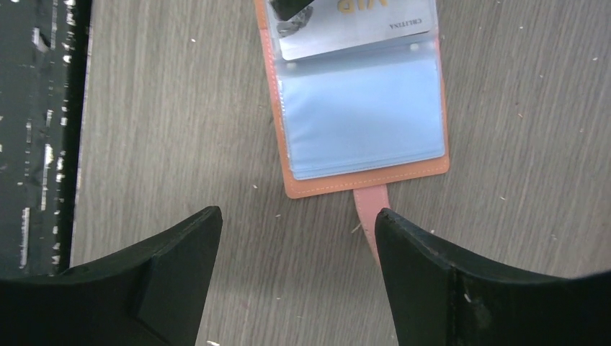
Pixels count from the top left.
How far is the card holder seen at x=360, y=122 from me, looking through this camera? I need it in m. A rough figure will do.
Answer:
It's about 0.18 m away.
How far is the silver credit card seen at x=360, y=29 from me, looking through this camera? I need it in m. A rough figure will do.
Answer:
It's about 0.17 m away.
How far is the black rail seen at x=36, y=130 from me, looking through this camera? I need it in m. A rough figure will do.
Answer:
It's about 0.18 m away.
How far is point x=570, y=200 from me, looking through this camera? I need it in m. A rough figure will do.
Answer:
It's about 0.21 m away.
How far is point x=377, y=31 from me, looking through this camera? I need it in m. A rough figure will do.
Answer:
It's about 0.17 m away.
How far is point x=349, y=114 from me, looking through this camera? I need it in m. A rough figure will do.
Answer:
It's about 0.18 m away.
